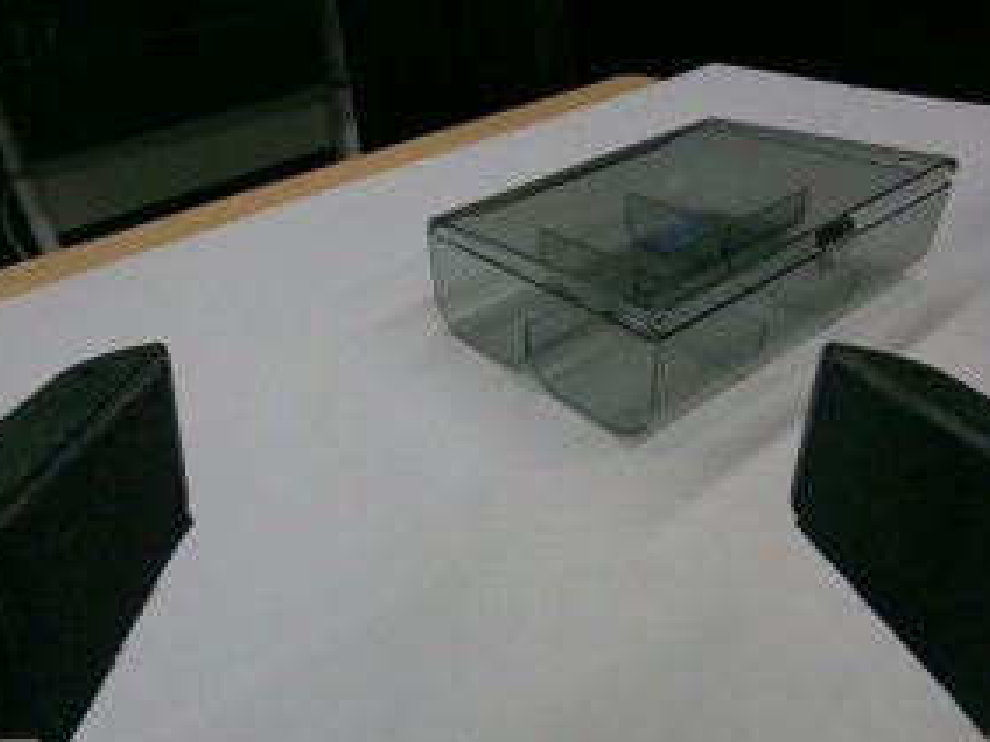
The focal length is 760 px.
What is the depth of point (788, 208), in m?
0.326
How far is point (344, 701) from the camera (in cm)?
19.5
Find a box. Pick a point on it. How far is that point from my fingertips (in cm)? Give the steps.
Where the fingertips would meet: pixel (471, 387), depth ≈ 10.8 cm
Box: pixel (778, 253), depth ≈ 25.9 cm
Forward = object depth - fingertip depth = 25.9 - 10.8 = 15.1 cm
Right of the fingertips ≈ 11.2 cm
Down from the fingertips ≈ -5.2 cm
Distance = sqrt(forward^2 + right^2 + down^2) = sqrt(15.1^2 + 11.2^2 + (-5.2)^2) = 19.5 cm
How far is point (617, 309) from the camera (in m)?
0.245
